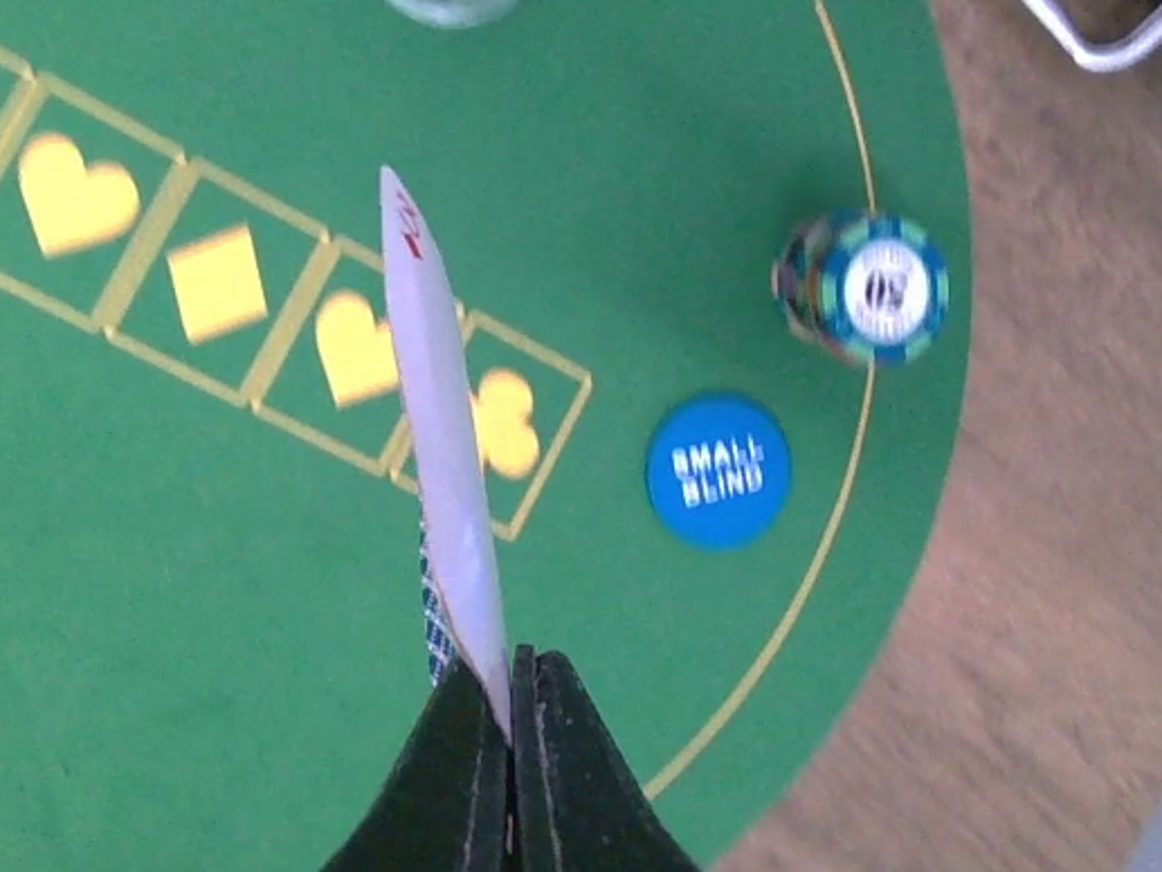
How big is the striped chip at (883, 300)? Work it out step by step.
True size ≈ 4.0 cm
Endpoints: (883, 216), (883, 360)
Apparent size = 360 - 216 = 144 px
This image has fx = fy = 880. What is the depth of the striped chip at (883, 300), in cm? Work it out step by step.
Depth = focal length × true size / apparent size = 880 × 4.0 / 144 = 24.4 cm
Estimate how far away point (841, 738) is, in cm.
30.0
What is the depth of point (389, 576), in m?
0.266
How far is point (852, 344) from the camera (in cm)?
24.3
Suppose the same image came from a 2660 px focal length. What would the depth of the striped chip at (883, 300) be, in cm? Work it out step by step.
Depth = focal length × true size / apparent size = 2660 × 4.0 / 144 = 73.9 cm
